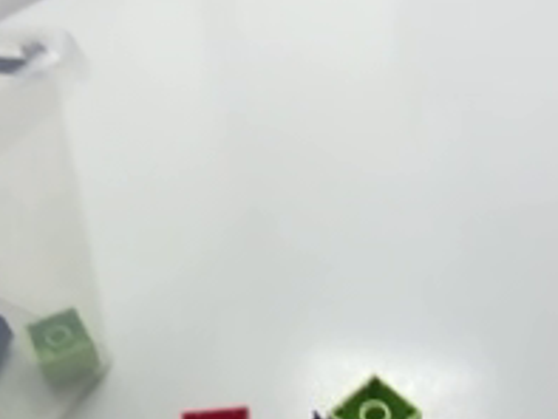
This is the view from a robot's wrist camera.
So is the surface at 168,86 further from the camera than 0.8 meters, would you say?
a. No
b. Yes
a
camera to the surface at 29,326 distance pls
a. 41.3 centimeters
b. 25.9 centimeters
b
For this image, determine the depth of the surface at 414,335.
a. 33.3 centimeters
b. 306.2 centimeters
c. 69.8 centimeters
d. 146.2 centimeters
a
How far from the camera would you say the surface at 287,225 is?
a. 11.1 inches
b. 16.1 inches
b
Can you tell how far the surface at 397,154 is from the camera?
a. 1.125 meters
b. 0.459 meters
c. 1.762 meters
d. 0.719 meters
b
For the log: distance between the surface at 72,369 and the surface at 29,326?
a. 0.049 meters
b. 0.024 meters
a
